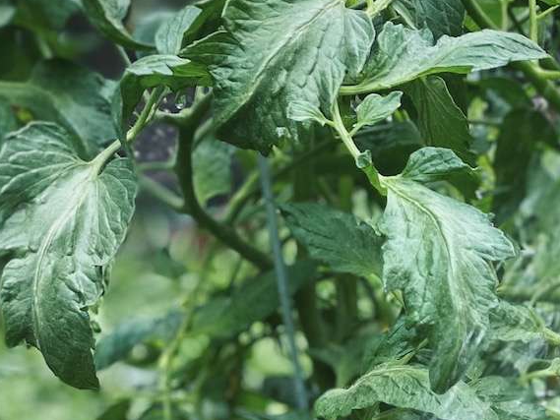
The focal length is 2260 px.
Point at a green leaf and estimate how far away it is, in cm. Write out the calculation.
Location: (54, 241)
Opposite edges: (48, 124), (61, 379)
Apparent size = √((61 − 48)² + (379 − 124)²) = 255 px
Physical size ≈ 11.0 cm
Distance = focal length × physical size ÷ apparent size = 2260 × 11.0 ÷ 255 = 97.5 cm
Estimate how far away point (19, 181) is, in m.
1.00
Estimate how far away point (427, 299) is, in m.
0.91
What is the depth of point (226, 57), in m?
0.94
